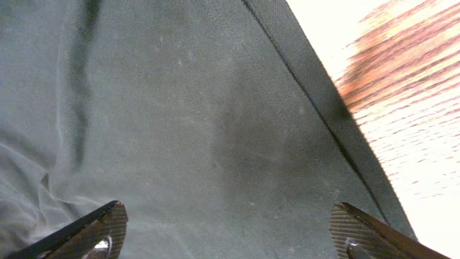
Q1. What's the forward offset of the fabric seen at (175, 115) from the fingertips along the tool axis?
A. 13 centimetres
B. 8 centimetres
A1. B.

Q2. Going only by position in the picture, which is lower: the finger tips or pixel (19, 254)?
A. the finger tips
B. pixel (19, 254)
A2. B.

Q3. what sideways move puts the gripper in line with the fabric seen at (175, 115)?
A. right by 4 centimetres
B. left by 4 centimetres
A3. B.

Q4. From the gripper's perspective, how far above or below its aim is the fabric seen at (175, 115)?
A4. up by 1 centimetre

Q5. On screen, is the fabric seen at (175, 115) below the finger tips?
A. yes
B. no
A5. B.

